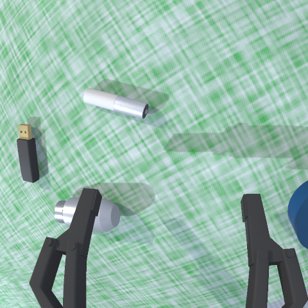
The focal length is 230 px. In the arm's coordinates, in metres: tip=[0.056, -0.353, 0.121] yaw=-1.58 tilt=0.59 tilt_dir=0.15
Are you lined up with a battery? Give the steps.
Battery: pixel (116, 103)
Spot straight below the gripper: (177, 177)
Offset right in the picture ~ -0.037 m
Offset up in the picture ~ 0.052 m
Picture right, in the arm's axes = (cos(yaw), sin(yaw)) = (cos(-1.58), sin(-1.58)) = (-0.009, -1.000)
Picture up, in the arm's axes = (-sin(yaw), cos(yaw)) = (1.000, -0.009)
Move = offset right * picture right + offset up * picture up = -0.037 * (-0.009, -1.000) + 0.052 * (1.000, -0.009) = (0.052, 0.037) m
Goal = tip + move = (0.056, -0.353) + (0.052, 0.037) = (0.108, -0.316) m
Length of the move = sqrt(0.052**2 + 0.037**2) = 0.064 m
Lined up (within 0.02 m)? 0.064 >= 0.02, so no
